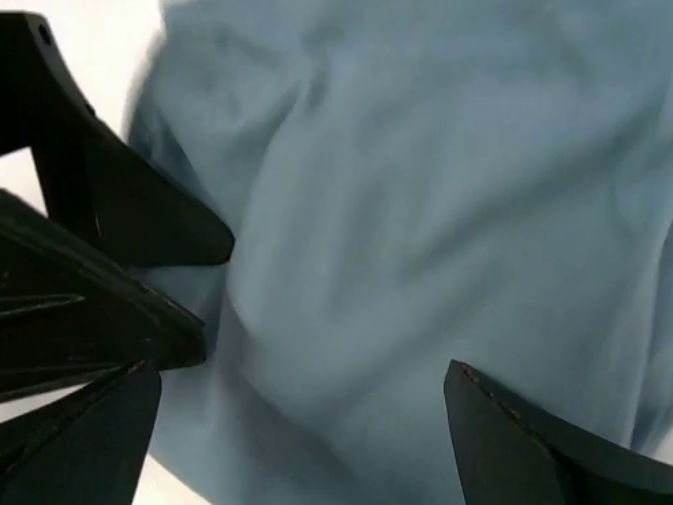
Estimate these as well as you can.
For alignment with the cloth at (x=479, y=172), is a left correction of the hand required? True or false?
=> false
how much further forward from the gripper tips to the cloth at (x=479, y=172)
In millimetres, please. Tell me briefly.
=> 65 millimeters from the fingertips.
